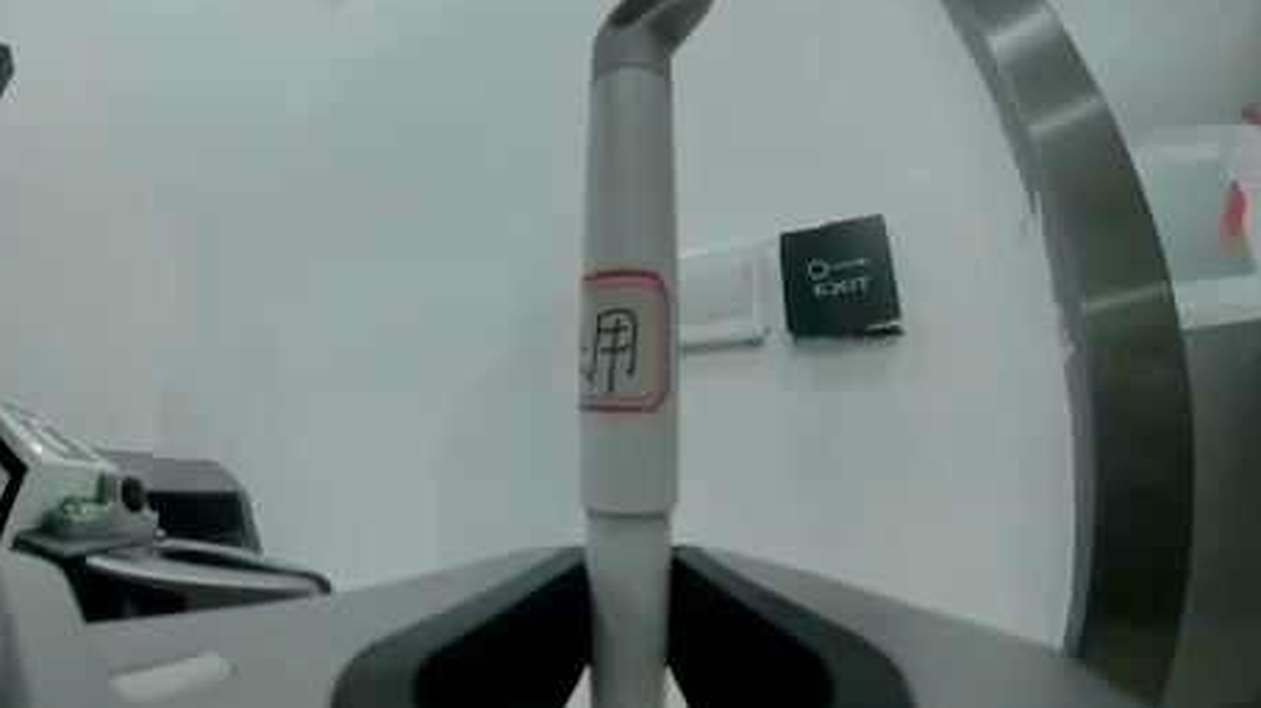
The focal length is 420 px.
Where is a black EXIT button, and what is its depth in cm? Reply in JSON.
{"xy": [837, 270], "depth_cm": 32.3}
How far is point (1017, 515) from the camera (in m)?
0.232
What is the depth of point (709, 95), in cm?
41.8
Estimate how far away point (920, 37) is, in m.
0.312
